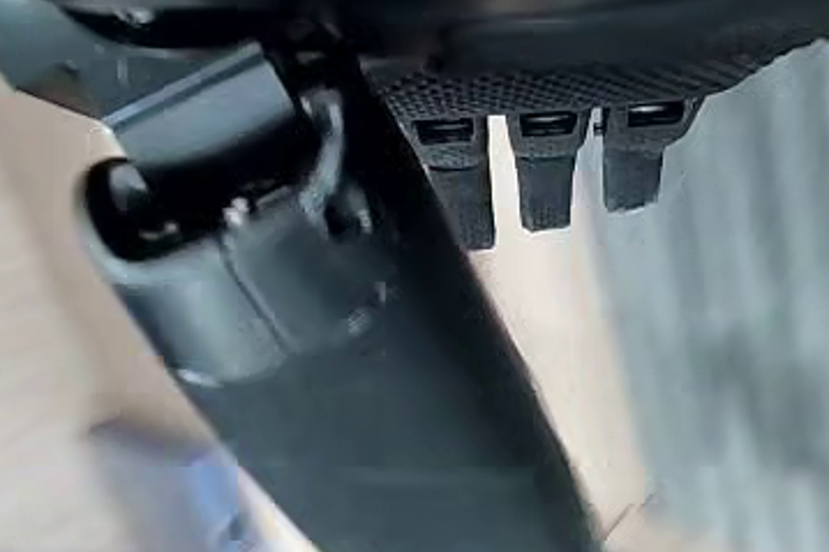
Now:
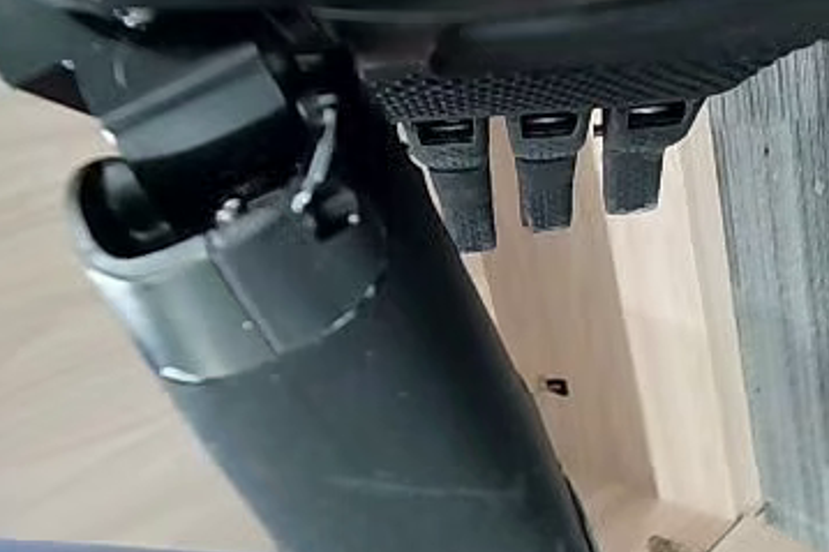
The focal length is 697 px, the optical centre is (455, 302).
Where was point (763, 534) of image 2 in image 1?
[647, 526]
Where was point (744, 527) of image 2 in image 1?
[630, 520]
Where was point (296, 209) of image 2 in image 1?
moved
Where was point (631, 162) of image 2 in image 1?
on the gripper
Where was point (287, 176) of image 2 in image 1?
on the gripper
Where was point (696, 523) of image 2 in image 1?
hidden
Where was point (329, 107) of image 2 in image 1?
on the gripper
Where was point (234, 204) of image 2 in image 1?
on the gripper
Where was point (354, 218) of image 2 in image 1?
on the gripper
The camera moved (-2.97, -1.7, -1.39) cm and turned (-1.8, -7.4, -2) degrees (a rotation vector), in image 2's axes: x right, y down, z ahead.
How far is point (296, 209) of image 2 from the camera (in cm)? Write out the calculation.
Match in image 1: it moved, so can't triangulate
Depth by eye ≈ 5.9 cm
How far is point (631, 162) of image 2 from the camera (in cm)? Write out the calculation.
Match in image 1: it moves with the camera, so can't triangulate
Depth by eye ≈ 14.7 cm
